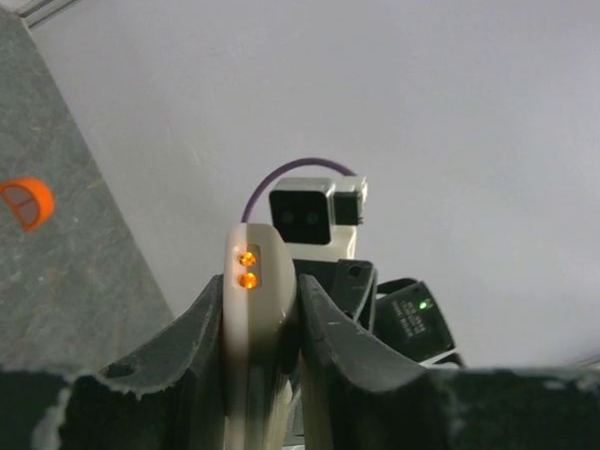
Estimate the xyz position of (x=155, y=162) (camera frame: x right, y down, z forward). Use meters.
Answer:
(-0.271, -0.117, 0.790)

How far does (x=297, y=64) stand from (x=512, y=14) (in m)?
0.360

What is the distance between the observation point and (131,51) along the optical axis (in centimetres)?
76.9

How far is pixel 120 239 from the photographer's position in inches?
28.42

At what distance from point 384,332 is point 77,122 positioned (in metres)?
0.702

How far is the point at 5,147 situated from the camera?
1.762 feet

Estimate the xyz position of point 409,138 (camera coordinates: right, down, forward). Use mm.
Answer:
(191, -152, 774)

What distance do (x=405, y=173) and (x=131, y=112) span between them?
0.513m

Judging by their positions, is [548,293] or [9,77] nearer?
[9,77]

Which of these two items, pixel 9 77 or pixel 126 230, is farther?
pixel 126 230

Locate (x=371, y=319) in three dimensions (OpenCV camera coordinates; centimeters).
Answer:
(4.3, 5.7, 26.4)

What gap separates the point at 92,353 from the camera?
530 millimetres

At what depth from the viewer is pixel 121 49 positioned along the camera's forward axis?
30.25 inches

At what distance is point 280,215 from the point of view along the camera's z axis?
296 mm

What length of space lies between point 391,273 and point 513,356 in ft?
0.918

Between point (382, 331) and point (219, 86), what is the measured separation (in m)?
0.599

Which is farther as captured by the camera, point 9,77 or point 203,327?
point 9,77

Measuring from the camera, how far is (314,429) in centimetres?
9.4

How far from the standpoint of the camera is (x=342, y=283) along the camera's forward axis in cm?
25.1

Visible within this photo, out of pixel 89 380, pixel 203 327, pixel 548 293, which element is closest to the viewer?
pixel 89 380

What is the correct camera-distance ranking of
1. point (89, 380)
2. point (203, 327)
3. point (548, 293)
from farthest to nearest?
1. point (548, 293)
2. point (203, 327)
3. point (89, 380)

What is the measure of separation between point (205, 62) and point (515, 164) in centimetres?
57.4

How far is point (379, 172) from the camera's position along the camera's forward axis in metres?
0.786
